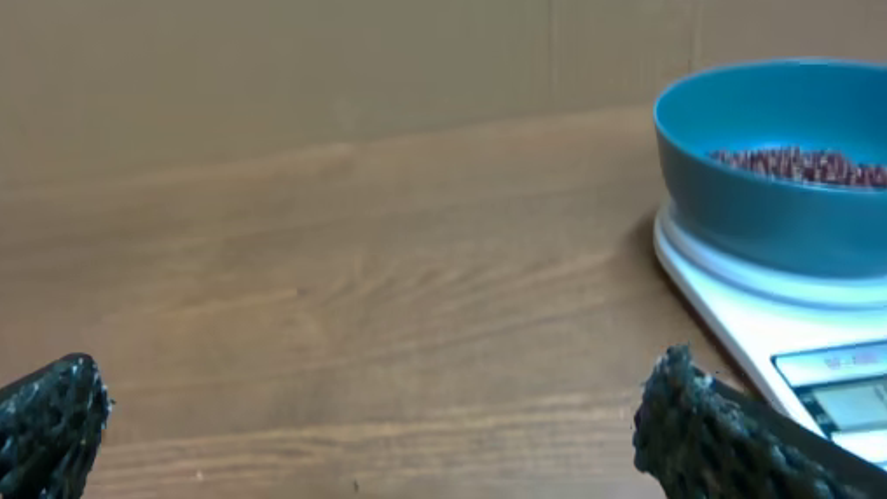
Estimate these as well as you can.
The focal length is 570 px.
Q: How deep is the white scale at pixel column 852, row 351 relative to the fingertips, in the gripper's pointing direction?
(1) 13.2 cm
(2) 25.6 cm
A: (1) 13.2 cm
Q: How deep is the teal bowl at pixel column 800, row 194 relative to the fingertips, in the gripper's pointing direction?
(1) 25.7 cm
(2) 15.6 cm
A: (2) 15.6 cm
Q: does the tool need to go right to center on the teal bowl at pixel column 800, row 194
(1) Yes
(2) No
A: (1) Yes
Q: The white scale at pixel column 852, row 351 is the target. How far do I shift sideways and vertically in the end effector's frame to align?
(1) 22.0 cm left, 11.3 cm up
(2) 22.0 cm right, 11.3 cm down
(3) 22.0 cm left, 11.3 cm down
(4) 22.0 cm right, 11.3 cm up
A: (2) 22.0 cm right, 11.3 cm down
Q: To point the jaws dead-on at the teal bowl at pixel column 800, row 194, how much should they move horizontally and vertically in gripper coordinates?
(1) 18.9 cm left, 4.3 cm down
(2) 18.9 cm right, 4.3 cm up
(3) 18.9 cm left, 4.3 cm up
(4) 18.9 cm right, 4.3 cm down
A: (4) 18.9 cm right, 4.3 cm down
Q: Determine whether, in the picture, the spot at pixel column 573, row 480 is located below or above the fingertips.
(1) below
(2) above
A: (1) below
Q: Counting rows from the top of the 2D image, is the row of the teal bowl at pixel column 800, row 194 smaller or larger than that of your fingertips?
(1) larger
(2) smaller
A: (2) smaller
